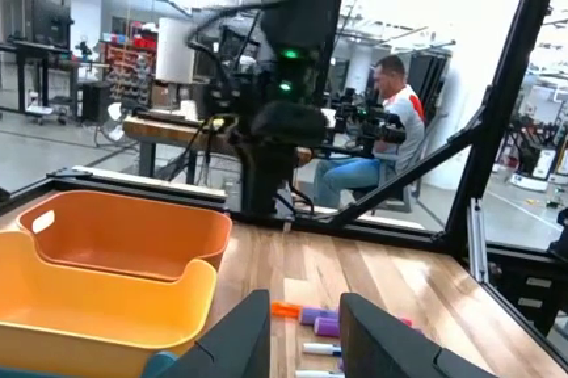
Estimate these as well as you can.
What's the range from the camera to the orange bin at (7, 310)? A rough figure will do. Answer: About 40 cm
How much approach distance remains between the fingertips and the marker at (304, 376)? A rough figure will do. Answer: About 24 cm
The gripper needs to line up with the orange bin at (7, 310); what side-to-side move does that take? A rough figure will do. Answer: 27 cm left
